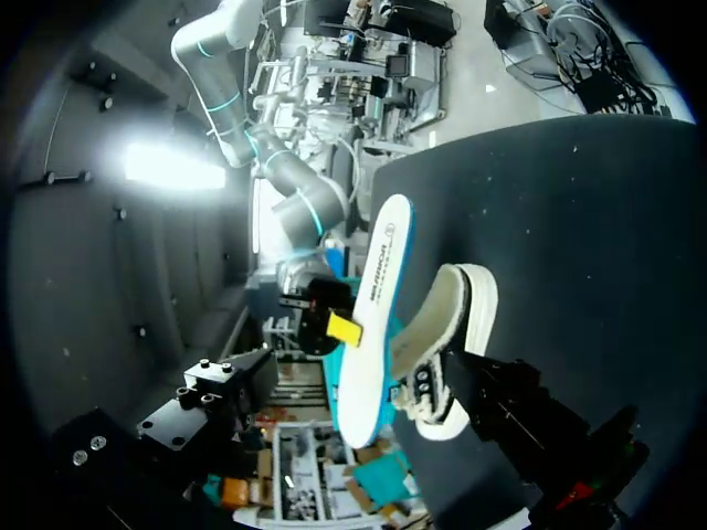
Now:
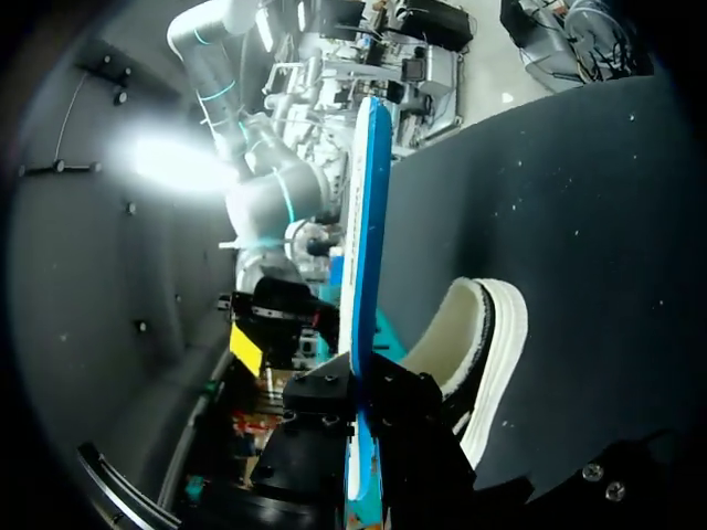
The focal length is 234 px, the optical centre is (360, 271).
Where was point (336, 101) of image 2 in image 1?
[319, 95]
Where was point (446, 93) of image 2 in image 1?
[430, 88]
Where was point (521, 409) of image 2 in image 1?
[499, 358]
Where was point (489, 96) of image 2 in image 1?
[472, 90]
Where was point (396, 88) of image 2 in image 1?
[379, 83]
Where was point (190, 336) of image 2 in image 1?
[187, 337]
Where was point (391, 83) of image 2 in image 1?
[375, 78]
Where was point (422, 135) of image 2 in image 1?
[406, 127]
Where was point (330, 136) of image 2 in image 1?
[314, 130]
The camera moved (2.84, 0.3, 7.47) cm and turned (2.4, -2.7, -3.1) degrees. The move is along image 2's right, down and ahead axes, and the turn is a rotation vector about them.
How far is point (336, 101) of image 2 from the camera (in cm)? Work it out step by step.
Match in image 1: (319, 95)
Lens distortion: too large to triangulate
Depth ≈ 281.8 cm
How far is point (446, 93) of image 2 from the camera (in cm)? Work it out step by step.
Match in image 1: (430, 88)
Lens distortion: too large to triangulate
Depth ≈ 135.2 cm
